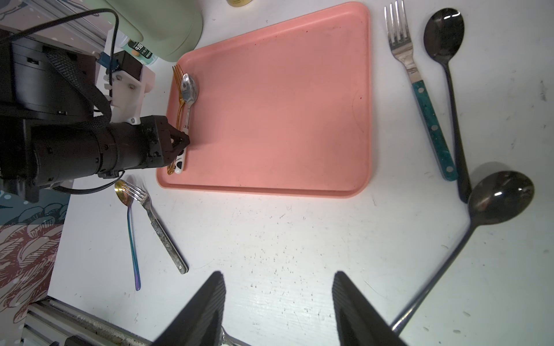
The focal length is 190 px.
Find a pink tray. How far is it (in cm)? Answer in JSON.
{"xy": [280, 125], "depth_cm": 30.5}
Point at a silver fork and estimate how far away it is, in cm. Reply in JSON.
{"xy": [141, 196], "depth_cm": 39.7}
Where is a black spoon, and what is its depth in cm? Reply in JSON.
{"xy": [443, 36], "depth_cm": 22.8}
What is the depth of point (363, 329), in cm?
6.3
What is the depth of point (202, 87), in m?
0.387
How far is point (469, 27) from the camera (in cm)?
23.3
